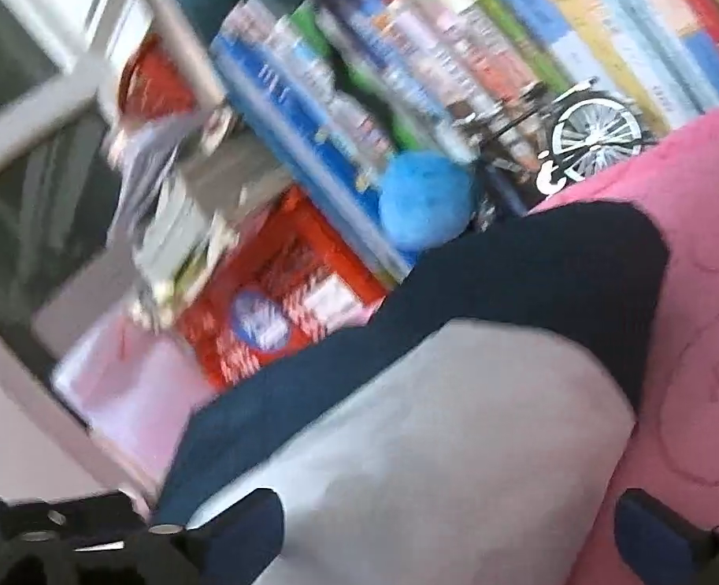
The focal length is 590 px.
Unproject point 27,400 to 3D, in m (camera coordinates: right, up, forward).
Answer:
(-0.413, -0.118, 0.639)

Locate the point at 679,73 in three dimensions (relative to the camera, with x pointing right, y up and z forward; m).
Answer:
(0.209, 0.156, 0.340)

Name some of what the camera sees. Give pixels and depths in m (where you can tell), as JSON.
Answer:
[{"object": "model bicycle", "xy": [563, 139], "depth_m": 0.393}, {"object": "folded navy-and-white garment", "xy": [438, 415]}]

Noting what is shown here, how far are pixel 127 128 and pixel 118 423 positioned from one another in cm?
35.4

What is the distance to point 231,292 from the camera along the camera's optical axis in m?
0.638

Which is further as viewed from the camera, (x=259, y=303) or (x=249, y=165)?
(x=259, y=303)

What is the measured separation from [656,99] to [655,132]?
2.4 centimetres

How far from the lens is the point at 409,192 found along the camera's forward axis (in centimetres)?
42.8

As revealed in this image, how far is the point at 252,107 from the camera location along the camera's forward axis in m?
0.489

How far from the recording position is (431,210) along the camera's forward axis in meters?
0.425

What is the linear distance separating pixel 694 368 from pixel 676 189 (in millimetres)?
150

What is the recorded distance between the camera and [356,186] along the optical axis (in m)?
0.491

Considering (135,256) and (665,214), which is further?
(135,256)

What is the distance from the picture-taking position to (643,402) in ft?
0.598

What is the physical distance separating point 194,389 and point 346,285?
33.0 centimetres

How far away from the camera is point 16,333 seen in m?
0.673

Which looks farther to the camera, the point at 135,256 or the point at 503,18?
the point at 135,256

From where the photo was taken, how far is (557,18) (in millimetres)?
371
